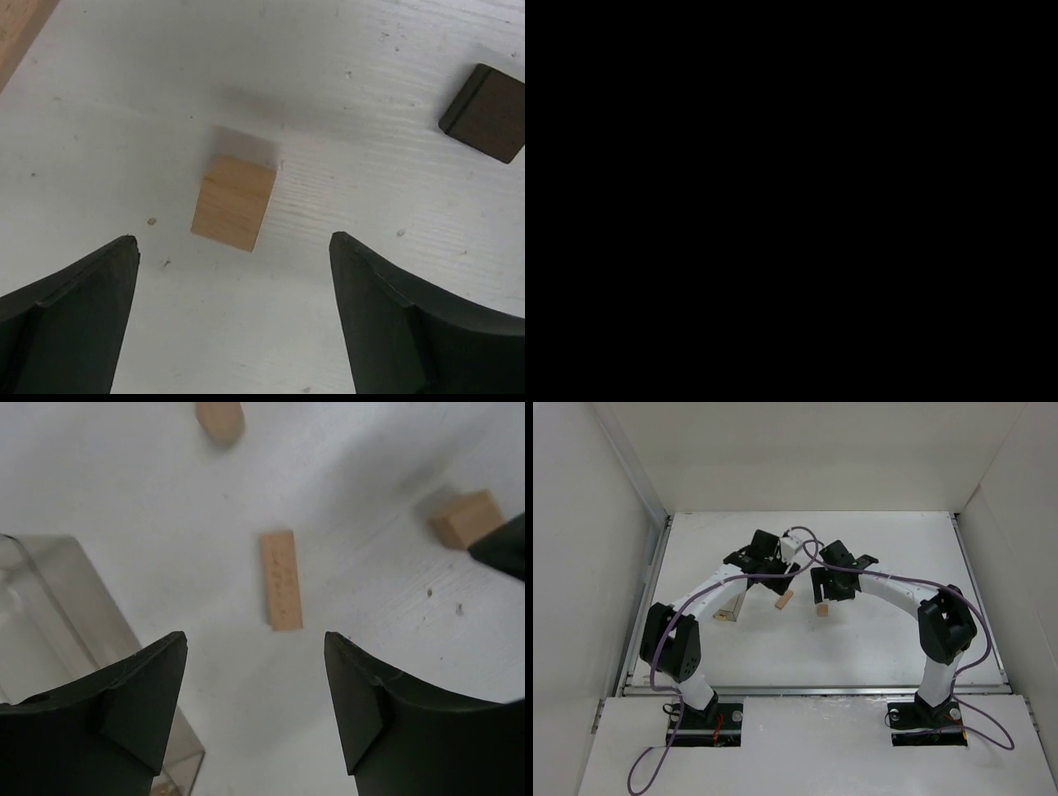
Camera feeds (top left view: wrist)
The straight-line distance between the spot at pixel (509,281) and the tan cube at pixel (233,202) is six inches.
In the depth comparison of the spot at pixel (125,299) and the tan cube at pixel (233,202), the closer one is the spot at pixel (125,299).
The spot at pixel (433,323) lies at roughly three inches from the camera.
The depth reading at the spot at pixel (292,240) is eight inches.
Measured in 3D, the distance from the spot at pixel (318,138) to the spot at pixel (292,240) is two inches.
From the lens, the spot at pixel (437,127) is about seven inches away.
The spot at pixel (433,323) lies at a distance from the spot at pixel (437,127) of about five inches.
